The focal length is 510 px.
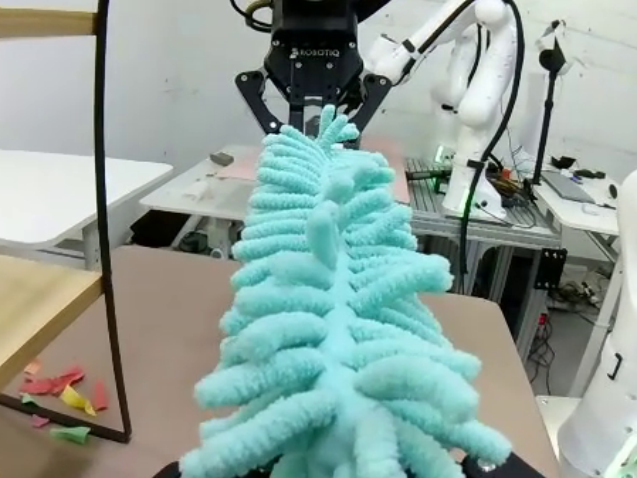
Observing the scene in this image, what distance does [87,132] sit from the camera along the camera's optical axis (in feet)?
6.881

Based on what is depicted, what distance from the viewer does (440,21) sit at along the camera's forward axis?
1.473 metres

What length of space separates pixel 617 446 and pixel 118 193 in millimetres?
1014

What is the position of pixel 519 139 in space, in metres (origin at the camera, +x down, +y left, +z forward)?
(-0.531, -1.060, 2.530)

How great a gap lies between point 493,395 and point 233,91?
283.9cm

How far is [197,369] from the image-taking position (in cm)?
50.4

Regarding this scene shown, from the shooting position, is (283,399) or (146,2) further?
(146,2)

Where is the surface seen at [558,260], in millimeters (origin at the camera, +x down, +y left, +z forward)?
(62, -792, 1567)

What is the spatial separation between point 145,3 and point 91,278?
2.558 m

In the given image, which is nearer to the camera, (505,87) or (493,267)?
(505,87)

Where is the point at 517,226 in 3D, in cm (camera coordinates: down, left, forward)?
(-4.7, -64.9, 159.0)

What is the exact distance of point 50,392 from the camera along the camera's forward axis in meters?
0.432

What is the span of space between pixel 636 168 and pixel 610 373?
305.8cm

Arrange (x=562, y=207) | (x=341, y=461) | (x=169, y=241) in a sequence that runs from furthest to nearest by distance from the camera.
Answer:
1. (x=169, y=241)
2. (x=562, y=207)
3. (x=341, y=461)

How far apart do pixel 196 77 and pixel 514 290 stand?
87.12 inches

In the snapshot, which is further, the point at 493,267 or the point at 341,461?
the point at 493,267

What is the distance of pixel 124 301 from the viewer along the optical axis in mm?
613

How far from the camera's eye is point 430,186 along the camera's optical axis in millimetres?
1968

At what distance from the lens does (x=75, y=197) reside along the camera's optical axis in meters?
0.990

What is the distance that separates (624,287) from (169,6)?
285.6cm

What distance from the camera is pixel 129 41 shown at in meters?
2.353

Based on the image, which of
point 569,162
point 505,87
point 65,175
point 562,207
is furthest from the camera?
point 569,162

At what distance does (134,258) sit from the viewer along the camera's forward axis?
734 mm
